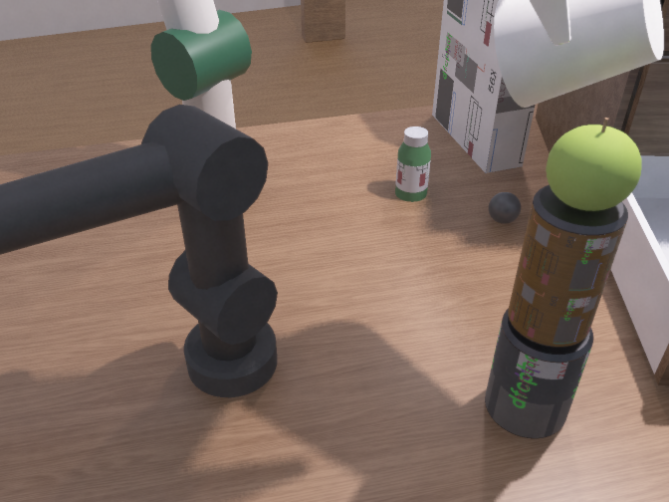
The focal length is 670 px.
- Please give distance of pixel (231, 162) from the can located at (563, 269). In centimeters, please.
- 25.6 cm
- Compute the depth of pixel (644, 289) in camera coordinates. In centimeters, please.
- 69.1 cm
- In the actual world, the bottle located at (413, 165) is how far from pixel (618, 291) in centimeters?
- 28.4 cm
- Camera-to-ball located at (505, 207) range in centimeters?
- 83.8 cm
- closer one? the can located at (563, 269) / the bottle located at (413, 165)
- the can
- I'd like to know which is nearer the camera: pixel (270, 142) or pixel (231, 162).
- pixel (231, 162)
